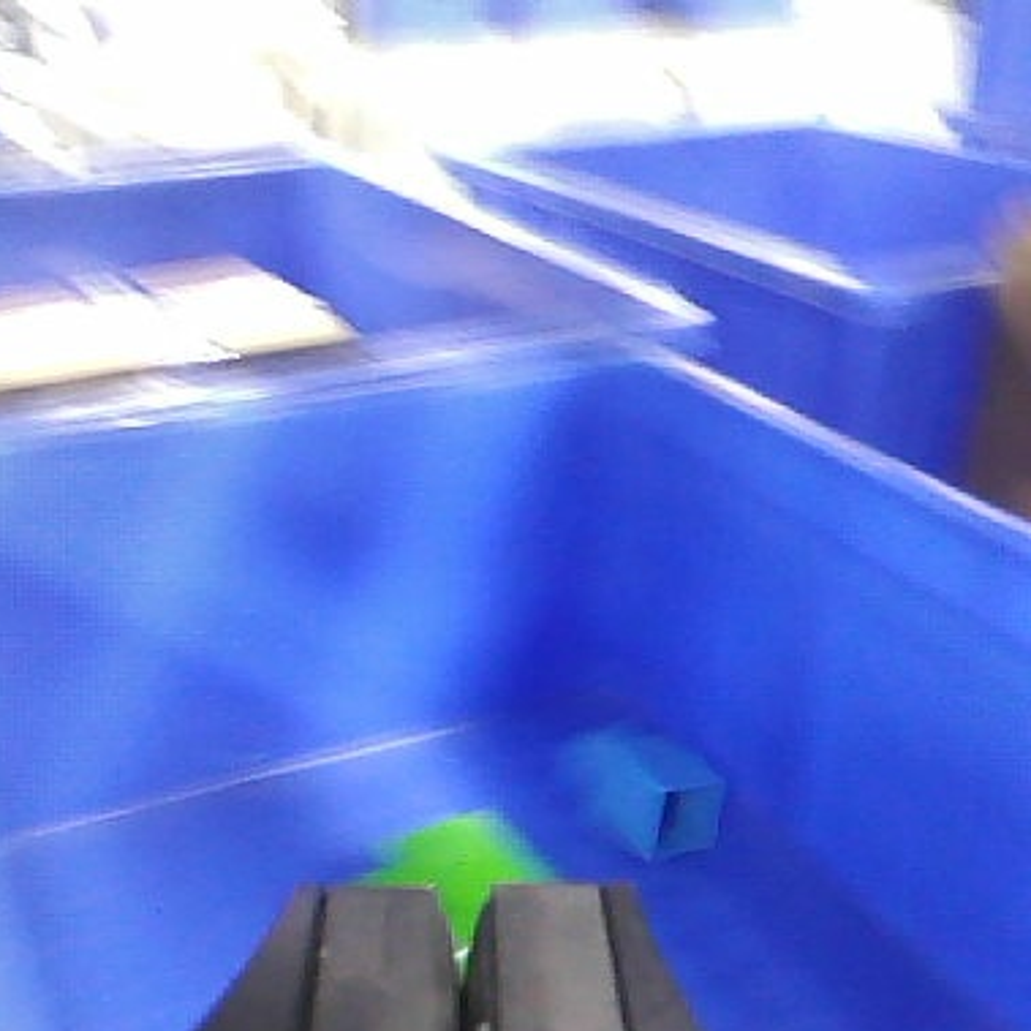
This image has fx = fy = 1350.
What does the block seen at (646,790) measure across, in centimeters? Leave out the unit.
4.8
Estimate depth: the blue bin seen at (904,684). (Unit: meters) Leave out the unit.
0.444
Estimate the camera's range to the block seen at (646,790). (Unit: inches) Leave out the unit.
20.0
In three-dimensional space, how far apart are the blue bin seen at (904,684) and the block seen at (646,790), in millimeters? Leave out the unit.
108
